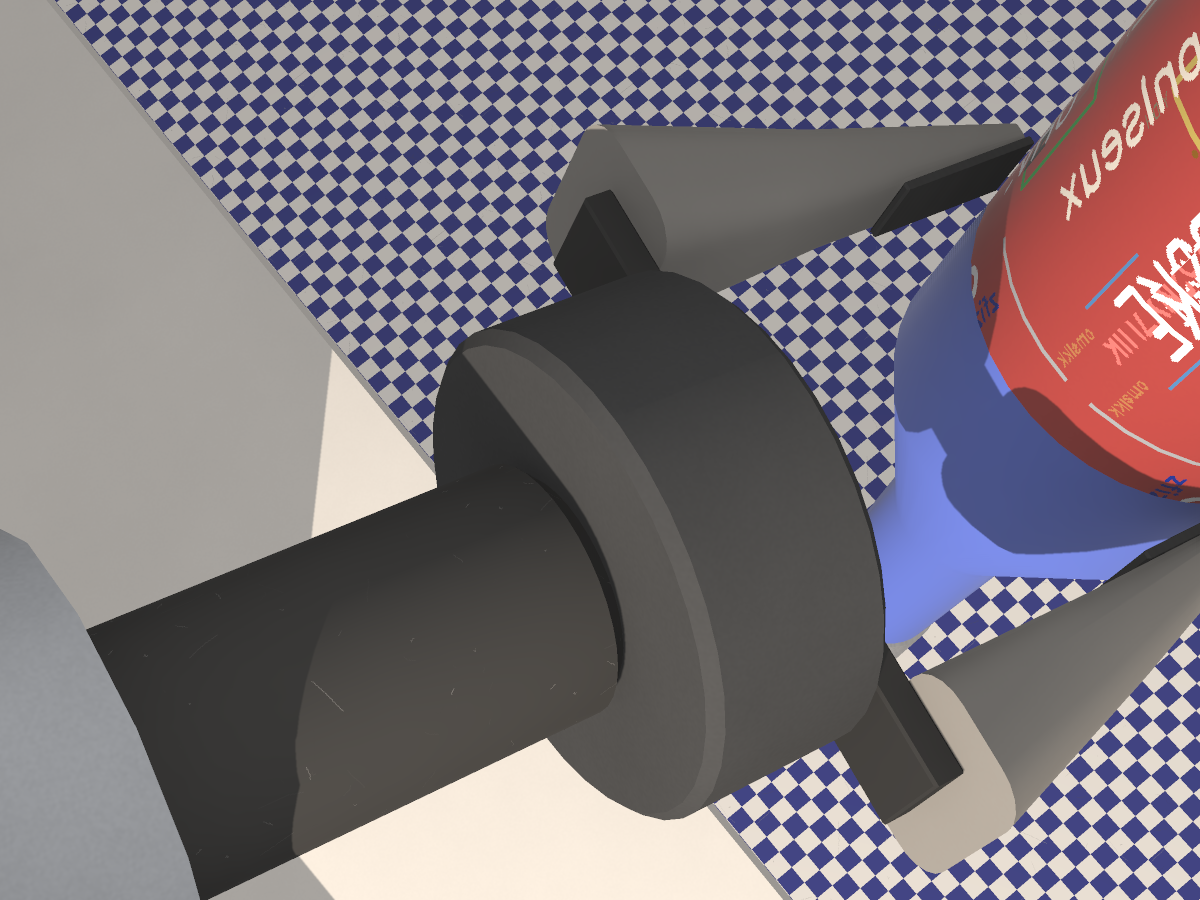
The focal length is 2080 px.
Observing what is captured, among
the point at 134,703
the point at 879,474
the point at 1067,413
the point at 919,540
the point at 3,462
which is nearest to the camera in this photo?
the point at 134,703

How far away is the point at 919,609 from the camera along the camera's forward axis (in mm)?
473

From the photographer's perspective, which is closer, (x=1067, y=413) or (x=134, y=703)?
(x=134, y=703)

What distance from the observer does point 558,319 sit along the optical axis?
0.32m

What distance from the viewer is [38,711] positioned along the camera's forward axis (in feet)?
0.84

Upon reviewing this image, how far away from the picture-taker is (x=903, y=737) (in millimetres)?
321

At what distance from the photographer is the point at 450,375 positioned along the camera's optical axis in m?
0.34

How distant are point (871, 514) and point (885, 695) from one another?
0.15 metres

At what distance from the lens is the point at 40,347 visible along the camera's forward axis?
25.34 inches

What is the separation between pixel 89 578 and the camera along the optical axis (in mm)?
618

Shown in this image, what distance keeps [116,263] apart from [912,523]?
31.1 cm

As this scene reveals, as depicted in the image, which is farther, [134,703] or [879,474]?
[879,474]

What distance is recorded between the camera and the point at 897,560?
461 mm

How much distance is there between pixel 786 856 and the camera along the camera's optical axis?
1.34 m

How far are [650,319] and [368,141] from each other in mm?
1258

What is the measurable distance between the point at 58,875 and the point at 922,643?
45.44 inches

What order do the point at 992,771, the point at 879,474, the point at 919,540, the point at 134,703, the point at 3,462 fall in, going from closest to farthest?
the point at 134,703
the point at 992,771
the point at 919,540
the point at 3,462
the point at 879,474

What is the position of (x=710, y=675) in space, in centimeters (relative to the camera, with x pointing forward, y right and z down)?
(29.6, 1.6, 3.2)

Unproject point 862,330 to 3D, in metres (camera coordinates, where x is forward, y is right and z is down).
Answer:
(1.445, 0.183, -0.083)

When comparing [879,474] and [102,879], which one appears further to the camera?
[879,474]

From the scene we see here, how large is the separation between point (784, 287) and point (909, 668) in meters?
0.28

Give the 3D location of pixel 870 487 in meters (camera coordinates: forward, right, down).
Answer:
(1.409, 0.183, 0.025)

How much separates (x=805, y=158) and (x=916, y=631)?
0.16 m
